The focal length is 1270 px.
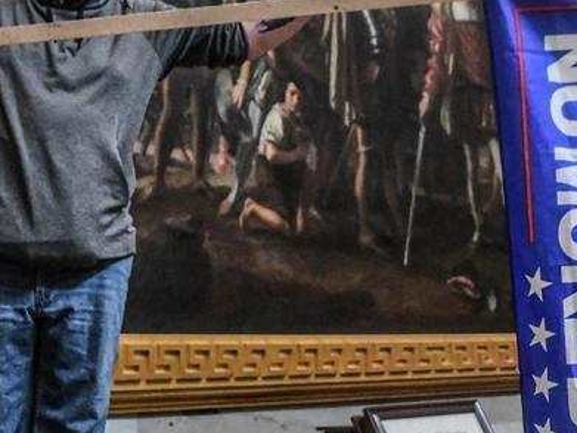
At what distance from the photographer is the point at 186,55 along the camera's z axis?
3074 mm

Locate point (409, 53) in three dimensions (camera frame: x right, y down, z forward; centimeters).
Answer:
(60, -81, 627)

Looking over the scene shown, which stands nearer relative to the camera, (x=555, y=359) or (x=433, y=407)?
(x=555, y=359)

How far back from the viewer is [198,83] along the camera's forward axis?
215 inches

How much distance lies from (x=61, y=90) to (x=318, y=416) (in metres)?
3.12

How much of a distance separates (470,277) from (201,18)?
3.95 m

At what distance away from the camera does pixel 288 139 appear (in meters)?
5.74

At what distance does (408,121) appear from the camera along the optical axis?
6.21m

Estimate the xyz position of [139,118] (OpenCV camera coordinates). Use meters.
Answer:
(-0.34, -0.23, 2.99)

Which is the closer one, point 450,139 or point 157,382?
point 157,382

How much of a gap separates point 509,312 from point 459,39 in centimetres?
143

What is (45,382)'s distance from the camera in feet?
9.29

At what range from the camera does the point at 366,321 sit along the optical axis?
585cm

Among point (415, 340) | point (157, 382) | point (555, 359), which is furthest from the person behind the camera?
point (415, 340)

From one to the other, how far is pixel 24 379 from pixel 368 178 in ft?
11.0

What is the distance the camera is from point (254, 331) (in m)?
5.45

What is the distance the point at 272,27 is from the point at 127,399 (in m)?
2.23

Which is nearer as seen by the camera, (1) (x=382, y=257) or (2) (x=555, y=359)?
(2) (x=555, y=359)

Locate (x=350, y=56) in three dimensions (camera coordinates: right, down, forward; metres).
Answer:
(0.30, -0.76, 6.04)

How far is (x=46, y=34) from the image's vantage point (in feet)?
8.52

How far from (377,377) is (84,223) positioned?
3219mm

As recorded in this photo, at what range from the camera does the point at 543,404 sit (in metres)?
2.56

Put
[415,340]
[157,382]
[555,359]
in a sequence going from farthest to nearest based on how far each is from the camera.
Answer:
[415,340], [157,382], [555,359]
